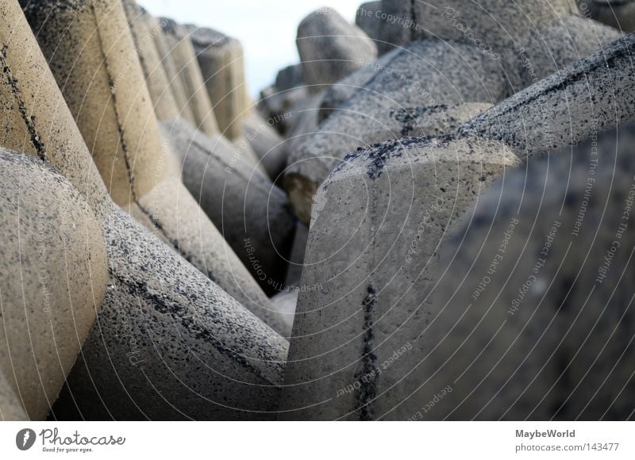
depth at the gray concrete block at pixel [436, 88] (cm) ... 473.5
